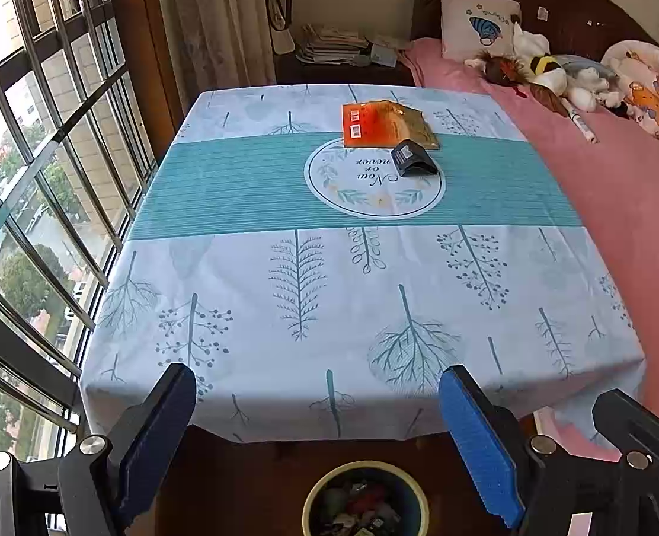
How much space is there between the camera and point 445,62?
1173 mm

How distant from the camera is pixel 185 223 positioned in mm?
445

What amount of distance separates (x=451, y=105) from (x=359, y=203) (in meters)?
0.39

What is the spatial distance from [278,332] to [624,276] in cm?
69.8

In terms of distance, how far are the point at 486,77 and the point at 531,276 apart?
3.504 feet

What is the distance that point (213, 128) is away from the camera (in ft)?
1.96

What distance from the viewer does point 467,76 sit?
1.10 metres

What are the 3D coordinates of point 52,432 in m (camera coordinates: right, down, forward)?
(-0.545, 0.322, 0.508)

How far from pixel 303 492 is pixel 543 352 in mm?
713

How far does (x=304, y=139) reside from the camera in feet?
1.86

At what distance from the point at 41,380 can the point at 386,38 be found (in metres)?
1.64

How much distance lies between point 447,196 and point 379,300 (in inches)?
8.02

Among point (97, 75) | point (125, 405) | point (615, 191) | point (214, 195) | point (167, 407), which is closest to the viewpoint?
point (167, 407)

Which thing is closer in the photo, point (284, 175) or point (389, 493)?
point (284, 175)

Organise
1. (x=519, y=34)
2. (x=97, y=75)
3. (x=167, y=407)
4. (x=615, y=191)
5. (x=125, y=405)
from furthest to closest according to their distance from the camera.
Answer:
1. (x=519, y=34)
2. (x=615, y=191)
3. (x=97, y=75)
4. (x=125, y=405)
5. (x=167, y=407)

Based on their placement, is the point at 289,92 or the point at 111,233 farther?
the point at 111,233

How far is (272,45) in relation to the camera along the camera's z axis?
1119 millimetres

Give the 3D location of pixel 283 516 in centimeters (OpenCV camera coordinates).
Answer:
(-10.9, 61.0, 74.2)

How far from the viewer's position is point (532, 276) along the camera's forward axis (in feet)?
1.30

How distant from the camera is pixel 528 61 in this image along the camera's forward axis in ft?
3.73

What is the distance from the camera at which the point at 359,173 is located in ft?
1.67

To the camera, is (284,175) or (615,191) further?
(615,191)

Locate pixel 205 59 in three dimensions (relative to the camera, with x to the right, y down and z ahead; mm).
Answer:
(-370, -636, 930)
